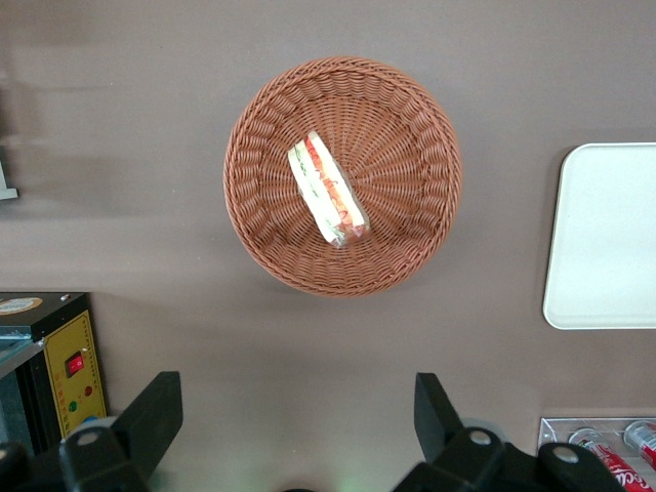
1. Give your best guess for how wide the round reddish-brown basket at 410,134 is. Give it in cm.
29.1 centimeters
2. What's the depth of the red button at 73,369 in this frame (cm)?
55.3 centimeters
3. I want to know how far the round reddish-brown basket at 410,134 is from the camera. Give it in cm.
51.2 centimeters
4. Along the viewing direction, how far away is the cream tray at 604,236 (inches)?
21.8 inches
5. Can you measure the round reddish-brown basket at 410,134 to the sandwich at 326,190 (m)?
0.147 meters
